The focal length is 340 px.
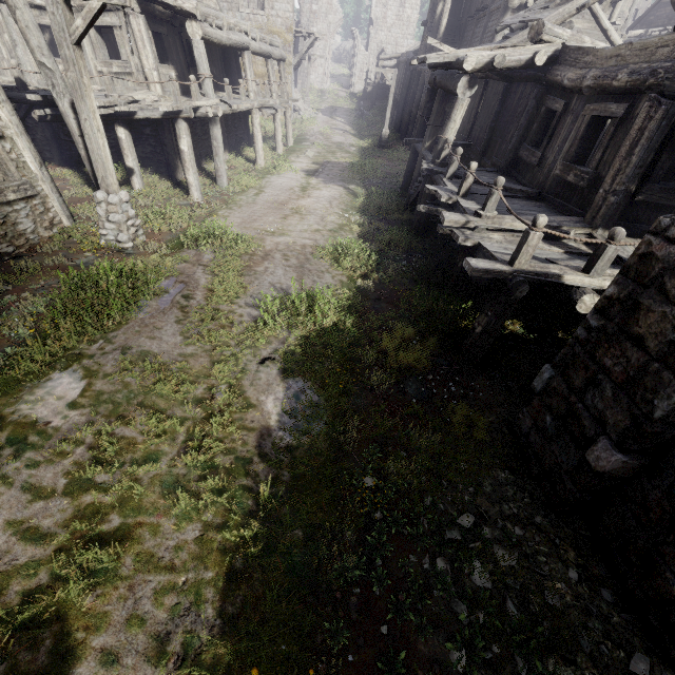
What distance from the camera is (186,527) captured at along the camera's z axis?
133 inches

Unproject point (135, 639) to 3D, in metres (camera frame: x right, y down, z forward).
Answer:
(-1.62, 2.42, 2.71)

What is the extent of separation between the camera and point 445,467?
4445 millimetres

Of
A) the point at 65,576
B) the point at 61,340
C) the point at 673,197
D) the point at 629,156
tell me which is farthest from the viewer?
the point at 673,197

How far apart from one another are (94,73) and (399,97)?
28.9m

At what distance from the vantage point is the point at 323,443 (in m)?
4.42

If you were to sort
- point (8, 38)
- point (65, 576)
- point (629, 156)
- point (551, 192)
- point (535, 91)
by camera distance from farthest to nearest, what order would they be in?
1. point (8, 38)
2. point (535, 91)
3. point (551, 192)
4. point (629, 156)
5. point (65, 576)

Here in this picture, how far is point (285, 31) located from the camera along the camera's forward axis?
87.2 feet

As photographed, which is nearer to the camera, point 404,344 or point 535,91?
point 404,344

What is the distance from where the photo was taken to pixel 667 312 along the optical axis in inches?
117

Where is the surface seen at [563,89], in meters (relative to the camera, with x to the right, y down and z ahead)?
(5.61, -6.16, 8.38)

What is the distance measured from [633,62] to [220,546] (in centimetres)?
1027

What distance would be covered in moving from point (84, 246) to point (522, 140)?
12.3 metres

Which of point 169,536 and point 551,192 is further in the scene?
point 551,192

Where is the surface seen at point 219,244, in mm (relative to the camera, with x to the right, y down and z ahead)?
(-3071, -2437, 8812)

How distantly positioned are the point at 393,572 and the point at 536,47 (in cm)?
1238

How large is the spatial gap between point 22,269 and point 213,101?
8.77m

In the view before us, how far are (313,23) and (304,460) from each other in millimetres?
58451

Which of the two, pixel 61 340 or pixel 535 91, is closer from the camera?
pixel 61 340

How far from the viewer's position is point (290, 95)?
95.5 ft

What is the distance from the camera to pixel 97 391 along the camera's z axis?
4.60 metres

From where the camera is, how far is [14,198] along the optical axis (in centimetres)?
753

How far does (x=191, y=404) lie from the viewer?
462cm
